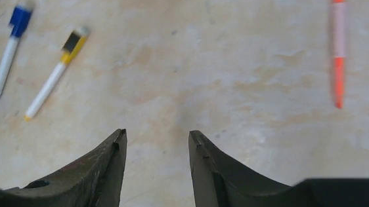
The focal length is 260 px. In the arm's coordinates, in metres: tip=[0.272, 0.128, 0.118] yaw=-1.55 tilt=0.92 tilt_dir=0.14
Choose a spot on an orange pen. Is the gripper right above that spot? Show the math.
Orange pen: pixel (338, 31)
Where the gripper would land: (176, 123)
Error right in the image ≈ 0.147 m
Error up in the image ≈ 0.084 m
Image right, in the arm's axes = (cos(yaw), sin(yaw)) = (cos(-1.55), sin(-1.55)) = (0.021, -1.000)
Image up, in the arm's axes = (-sin(yaw), cos(yaw)) = (1.000, 0.021)
Move = error right · image right + error up · image up = 0.147 · (0.021, -1.000) + 0.084 · (1.000, 0.021) = (0.087, -0.145) m
Target = tip + move = (0.272, 0.128) + (0.087, -0.145) = (0.359, -0.017) m
Distance to move = √(0.087² + (-0.145)²) = 0.169 m
Lined up (within 0.02 m)? 0.169 ≥ 0.02, so no
